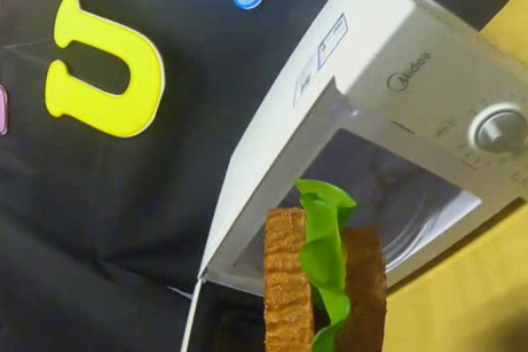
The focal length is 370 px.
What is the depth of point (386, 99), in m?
0.209
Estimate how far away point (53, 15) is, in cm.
47.3
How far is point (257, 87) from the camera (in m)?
0.626
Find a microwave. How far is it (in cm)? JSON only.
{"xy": [406, 115], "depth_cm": 21.8}
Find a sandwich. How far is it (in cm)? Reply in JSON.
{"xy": [324, 255], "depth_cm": 10.8}
